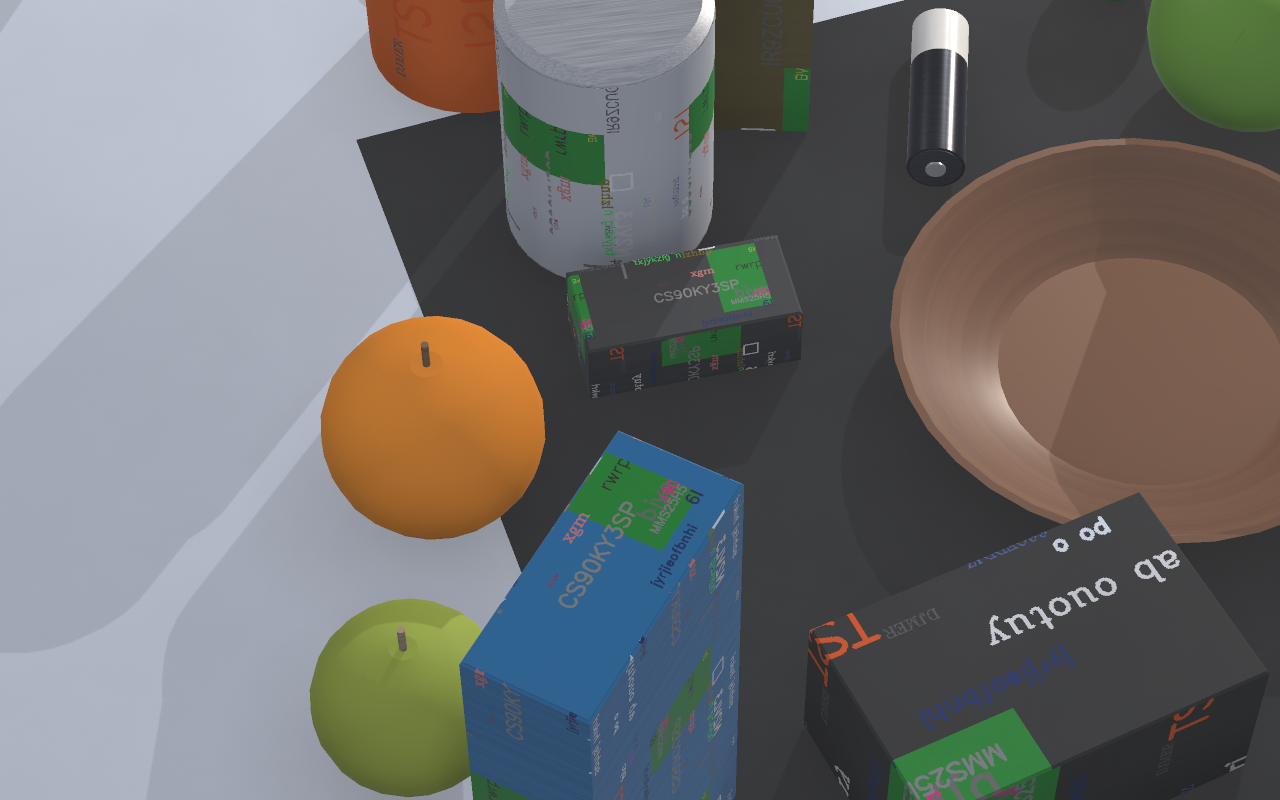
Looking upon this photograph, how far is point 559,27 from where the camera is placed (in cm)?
103.5

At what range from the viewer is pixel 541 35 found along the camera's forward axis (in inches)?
40.65

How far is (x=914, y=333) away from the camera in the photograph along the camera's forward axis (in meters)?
1.07

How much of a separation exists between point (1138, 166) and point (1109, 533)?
0.19m

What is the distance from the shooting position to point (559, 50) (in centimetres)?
102.8

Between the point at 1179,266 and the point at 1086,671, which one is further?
the point at 1179,266

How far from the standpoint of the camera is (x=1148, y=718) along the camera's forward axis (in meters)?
0.93

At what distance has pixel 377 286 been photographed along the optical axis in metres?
1.11

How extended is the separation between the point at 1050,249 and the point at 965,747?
0.24 m

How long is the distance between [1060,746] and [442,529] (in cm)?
21.6

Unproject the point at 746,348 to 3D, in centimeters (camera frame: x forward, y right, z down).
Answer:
(107.6, 3.6, -1.8)

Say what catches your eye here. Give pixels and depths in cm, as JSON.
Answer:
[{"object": "box", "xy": [617, 643], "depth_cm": 82.0}, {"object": "plate", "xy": [1105, 333], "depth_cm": 108.9}]

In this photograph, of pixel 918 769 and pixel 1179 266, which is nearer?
pixel 918 769

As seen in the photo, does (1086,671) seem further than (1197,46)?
No

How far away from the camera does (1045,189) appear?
111.1 centimetres

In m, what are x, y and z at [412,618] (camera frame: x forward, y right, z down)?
(0.960, -0.070, 0.067)

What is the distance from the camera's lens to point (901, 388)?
3.546ft

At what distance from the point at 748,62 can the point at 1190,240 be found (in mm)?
169
